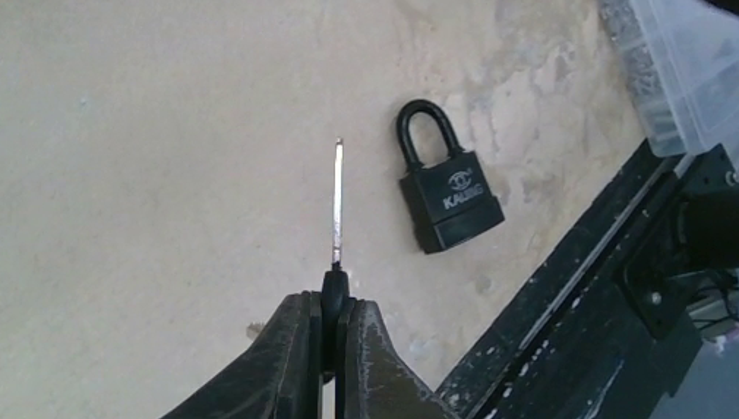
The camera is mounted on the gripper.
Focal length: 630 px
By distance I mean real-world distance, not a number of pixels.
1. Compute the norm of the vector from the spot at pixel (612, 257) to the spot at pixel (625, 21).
roughly 0.188 meters
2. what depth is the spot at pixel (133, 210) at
roughly 0.293 meters
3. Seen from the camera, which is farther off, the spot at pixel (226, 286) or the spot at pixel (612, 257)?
the spot at pixel (612, 257)
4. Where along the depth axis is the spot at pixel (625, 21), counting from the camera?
roughly 0.499 meters
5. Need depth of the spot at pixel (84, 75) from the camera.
roughly 0.289 meters
